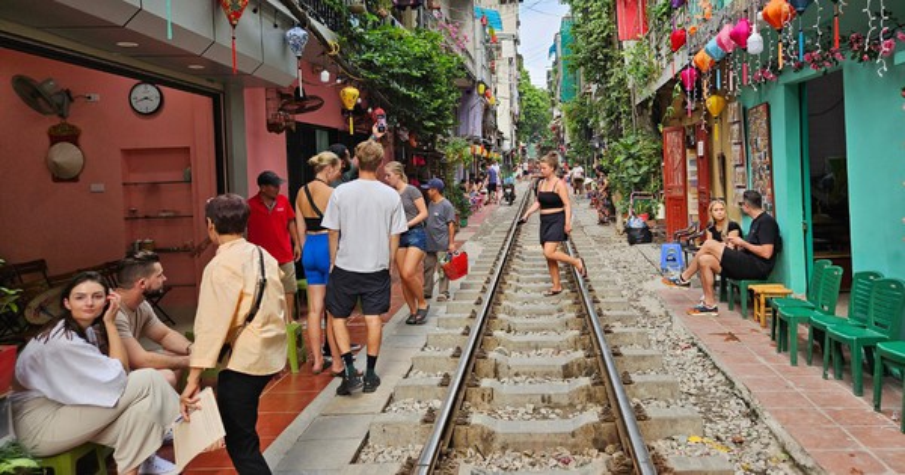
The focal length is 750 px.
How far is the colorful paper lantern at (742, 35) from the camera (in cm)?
818.4
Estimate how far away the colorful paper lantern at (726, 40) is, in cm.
893.0
